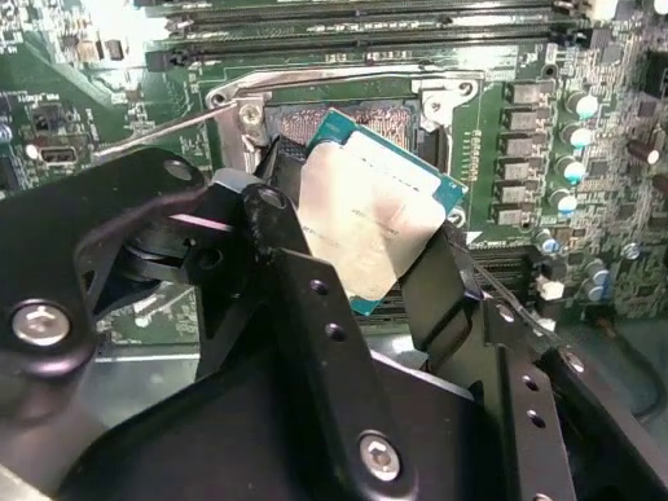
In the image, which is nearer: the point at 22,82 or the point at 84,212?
the point at 84,212

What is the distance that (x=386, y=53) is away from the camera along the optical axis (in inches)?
7.40

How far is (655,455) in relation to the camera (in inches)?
3.86

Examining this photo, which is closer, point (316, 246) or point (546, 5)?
point (316, 246)

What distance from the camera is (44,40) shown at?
183 millimetres

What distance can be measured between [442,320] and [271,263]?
2.35 inches

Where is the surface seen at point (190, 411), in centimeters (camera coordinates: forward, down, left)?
(6.6, 2.1, 1.8)

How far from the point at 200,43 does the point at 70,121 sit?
0.204 feet

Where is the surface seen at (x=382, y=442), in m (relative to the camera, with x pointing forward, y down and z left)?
(0.068, 0.025, -0.006)

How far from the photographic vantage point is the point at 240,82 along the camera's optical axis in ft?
0.627

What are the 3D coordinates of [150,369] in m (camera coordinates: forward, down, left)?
(0.246, 0.057, 0.088)

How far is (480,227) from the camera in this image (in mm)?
228

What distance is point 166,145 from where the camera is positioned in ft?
0.673

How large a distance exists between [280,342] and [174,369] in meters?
0.182

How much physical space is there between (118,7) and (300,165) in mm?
100

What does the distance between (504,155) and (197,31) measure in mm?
128

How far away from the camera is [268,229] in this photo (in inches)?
4.15

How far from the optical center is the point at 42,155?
0.191 meters

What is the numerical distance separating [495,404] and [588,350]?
0.178 m

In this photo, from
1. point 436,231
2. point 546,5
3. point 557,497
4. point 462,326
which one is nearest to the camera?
point 557,497

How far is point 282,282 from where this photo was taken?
88mm

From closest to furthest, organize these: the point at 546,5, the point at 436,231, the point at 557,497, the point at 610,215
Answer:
the point at 557,497
the point at 436,231
the point at 546,5
the point at 610,215

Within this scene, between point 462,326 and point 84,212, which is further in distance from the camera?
point 462,326
